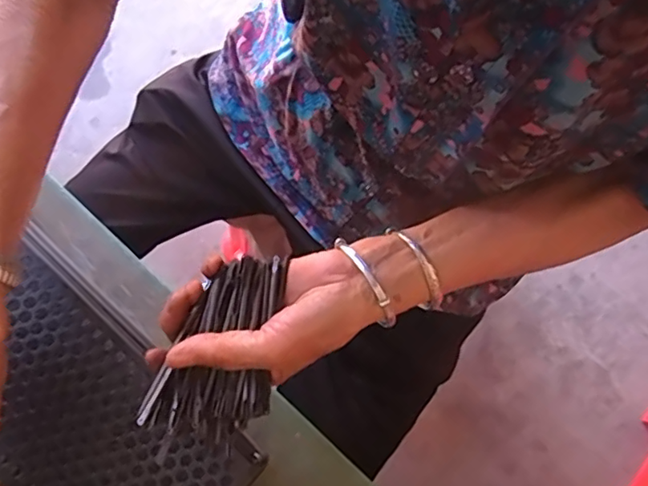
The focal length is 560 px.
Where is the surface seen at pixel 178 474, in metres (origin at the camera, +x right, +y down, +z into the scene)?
(-0.097, 0.154, 0.372)

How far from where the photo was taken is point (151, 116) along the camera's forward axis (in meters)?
0.579

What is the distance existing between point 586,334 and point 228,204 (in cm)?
84.7

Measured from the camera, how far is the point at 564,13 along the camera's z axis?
0.237 metres

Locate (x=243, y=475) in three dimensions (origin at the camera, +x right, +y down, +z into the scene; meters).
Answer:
(-0.054, 0.155, 0.370)

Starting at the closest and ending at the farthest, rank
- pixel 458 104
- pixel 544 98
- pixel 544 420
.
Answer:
pixel 544 98 < pixel 458 104 < pixel 544 420

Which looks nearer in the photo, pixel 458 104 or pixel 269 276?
pixel 458 104

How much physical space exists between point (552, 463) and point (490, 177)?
0.883 meters

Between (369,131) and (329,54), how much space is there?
0.195 ft

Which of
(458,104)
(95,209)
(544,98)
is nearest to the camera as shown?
(544,98)

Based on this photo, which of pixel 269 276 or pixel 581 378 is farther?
pixel 581 378

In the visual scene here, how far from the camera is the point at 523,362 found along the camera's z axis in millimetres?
1099

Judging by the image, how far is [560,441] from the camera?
1064 millimetres

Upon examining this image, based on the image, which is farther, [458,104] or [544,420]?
[544,420]

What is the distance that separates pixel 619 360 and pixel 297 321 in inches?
39.80

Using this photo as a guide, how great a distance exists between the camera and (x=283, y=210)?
1.765 ft

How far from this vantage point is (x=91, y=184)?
57.4 centimetres

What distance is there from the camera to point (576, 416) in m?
1.082

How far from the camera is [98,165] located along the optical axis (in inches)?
22.87

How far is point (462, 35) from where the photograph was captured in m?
0.277

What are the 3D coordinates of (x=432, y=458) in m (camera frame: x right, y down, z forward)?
(0.199, 0.395, 1.022)

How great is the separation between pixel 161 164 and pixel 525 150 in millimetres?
391

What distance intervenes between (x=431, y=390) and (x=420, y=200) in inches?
8.63
